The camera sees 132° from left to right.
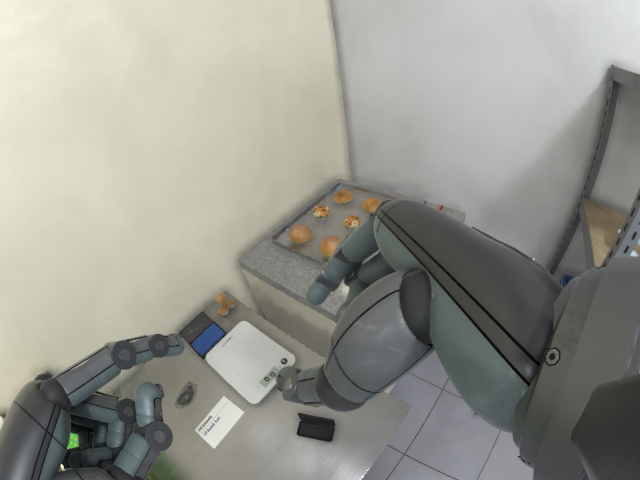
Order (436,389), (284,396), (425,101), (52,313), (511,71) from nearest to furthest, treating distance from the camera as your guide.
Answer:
(284,396), (52,313), (511,71), (425,101), (436,389)

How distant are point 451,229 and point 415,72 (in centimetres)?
99.0

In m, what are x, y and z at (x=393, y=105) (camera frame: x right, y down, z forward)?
(0.285, -0.521, 0.966)

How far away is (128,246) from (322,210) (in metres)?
0.632

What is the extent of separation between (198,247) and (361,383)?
2.545 ft

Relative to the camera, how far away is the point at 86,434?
0.376ft

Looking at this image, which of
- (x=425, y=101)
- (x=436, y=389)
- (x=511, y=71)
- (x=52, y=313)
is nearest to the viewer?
(x=52, y=313)

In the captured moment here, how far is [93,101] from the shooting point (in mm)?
403

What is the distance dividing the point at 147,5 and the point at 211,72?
263mm

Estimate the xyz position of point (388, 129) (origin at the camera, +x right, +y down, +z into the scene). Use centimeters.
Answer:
(27.9, -44.9, 104.8)

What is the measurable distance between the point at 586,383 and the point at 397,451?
4.689 ft

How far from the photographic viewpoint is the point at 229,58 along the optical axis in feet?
2.065

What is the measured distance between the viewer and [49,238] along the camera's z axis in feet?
1.338

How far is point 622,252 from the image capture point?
0.332 m

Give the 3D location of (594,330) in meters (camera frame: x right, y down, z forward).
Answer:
(0.051, 0.017, 0.032)

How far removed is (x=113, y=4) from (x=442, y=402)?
1.920 meters

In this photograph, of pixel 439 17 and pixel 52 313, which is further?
pixel 439 17

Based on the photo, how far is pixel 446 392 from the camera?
1.199 metres

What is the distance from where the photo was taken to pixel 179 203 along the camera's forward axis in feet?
2.223

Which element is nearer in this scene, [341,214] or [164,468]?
[164,468]

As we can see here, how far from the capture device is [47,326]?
425 mm

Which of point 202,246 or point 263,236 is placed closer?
point 202,246

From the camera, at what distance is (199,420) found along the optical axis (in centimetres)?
55.9
